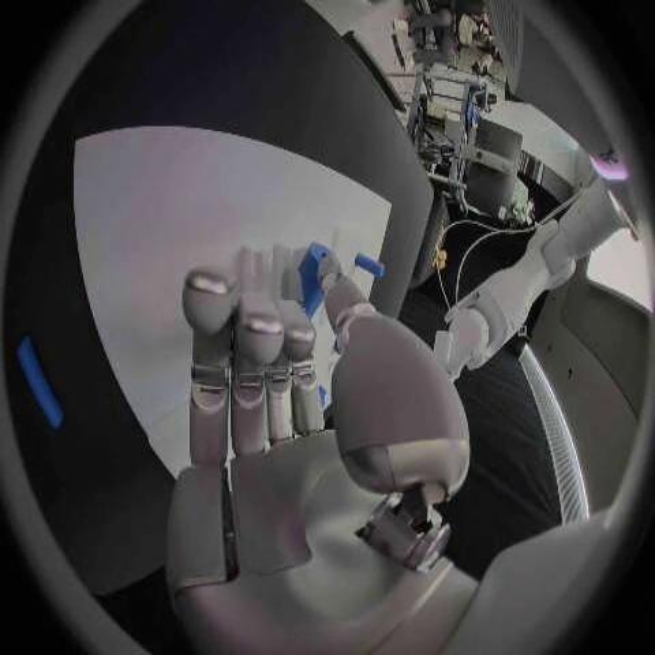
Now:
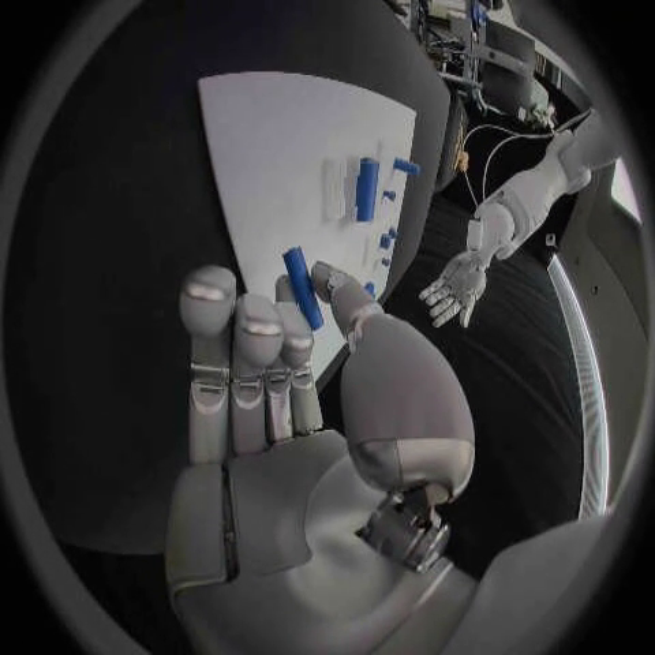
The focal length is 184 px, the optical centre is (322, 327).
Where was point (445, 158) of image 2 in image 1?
[423, 254]
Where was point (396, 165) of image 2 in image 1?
[357, 262]
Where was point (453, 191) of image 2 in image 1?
[430, 287]
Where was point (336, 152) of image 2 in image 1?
[263, 240]
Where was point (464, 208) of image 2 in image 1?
[439, 303]
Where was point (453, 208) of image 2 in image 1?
[429, 303]
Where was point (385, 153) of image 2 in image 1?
[342, 248]
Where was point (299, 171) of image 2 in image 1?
[201, 261]
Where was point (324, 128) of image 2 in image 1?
[245, 208]
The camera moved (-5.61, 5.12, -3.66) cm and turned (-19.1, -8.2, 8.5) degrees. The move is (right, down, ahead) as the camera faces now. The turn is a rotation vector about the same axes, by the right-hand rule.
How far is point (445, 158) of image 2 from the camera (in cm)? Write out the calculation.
Same point in image 1: (423, 254)
Lens distortion: too large to triangulate
Depth ≈ 89.3 cm
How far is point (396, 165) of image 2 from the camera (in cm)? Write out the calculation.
Same point in image 1: (357, 262)
Lens distortion: too large to triangulate
Depth ≈ 24.1 cm
